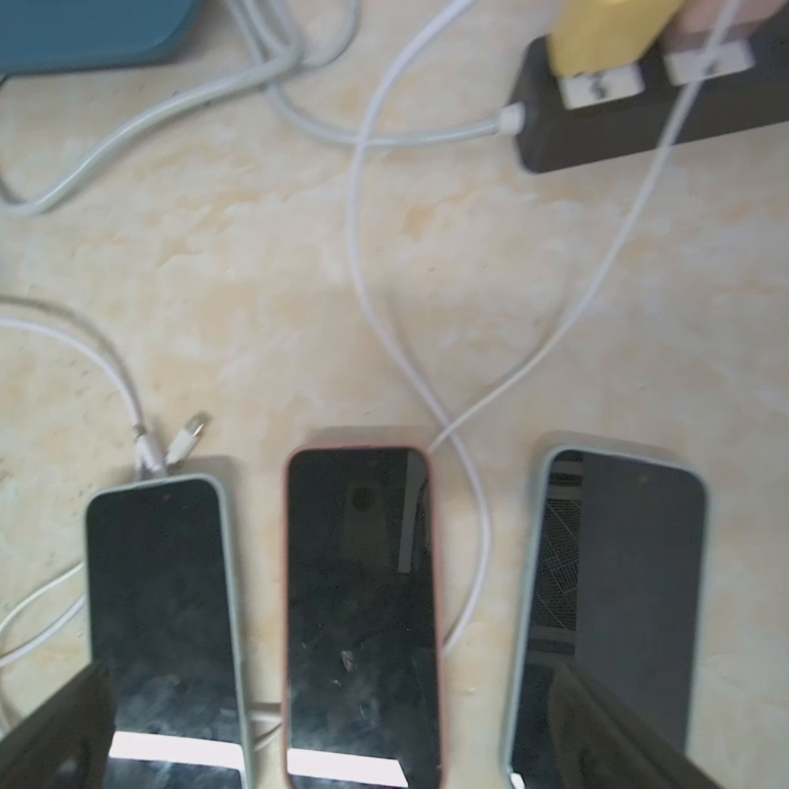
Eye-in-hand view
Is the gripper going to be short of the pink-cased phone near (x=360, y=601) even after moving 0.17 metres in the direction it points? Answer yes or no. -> No.
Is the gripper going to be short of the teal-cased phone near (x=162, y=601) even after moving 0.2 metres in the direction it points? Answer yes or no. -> No.
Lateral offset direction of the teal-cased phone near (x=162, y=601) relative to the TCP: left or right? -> Left.
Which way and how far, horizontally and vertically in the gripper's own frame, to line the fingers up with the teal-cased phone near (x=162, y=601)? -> 0.086 metres left, 0.086 metres down.
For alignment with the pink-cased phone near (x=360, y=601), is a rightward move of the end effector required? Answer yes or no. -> Yes.
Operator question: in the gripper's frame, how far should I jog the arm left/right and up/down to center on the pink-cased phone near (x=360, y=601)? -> 0.010 metres right, 0.076 metres down.
